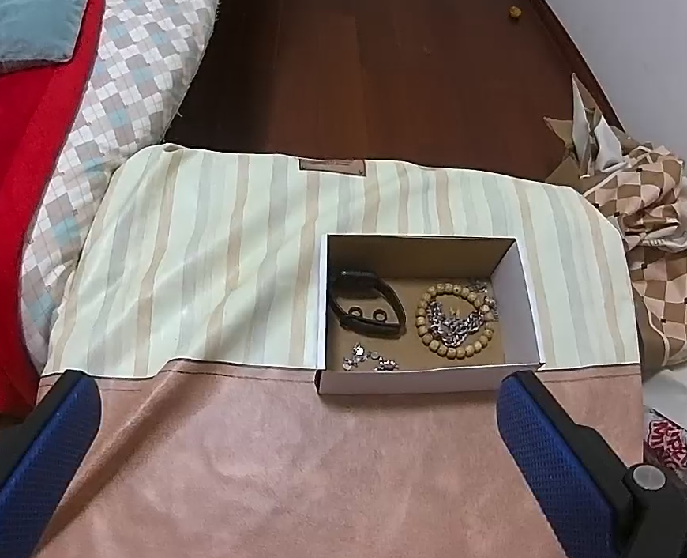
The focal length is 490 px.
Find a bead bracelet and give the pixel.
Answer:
[455,321]

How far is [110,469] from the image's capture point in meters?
0.349

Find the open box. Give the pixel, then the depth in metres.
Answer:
[419,380], 0.376 metres

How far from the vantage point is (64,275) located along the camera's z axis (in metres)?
0.436

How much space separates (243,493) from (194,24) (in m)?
0.690

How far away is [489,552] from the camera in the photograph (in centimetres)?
35.1

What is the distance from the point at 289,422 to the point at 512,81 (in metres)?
1.321

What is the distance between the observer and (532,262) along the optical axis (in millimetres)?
492

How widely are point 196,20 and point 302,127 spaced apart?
0.506 meters

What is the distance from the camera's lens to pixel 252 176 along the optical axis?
0.517 m

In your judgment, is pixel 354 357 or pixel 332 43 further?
pixel 332 43

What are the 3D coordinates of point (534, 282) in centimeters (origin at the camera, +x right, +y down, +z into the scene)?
(20.1, 0.7, 48.1)

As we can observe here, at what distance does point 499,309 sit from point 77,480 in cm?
41.0

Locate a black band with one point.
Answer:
(368, 309)

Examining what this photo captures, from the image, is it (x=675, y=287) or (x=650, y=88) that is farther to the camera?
(x=650, y=88)

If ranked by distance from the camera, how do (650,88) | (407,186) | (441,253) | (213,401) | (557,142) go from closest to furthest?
1. (213,401)
2. (441,253)
3. (407,186)
4. (650,88)
5. (557,142)

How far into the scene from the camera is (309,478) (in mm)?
376

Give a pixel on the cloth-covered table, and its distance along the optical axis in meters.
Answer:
(293, 526), 0.354 meters

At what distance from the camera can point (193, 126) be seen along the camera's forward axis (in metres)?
1.154

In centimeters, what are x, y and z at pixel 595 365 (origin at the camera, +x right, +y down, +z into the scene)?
(25.5, 9.1, 43.7)

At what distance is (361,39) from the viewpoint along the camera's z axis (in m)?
1.384
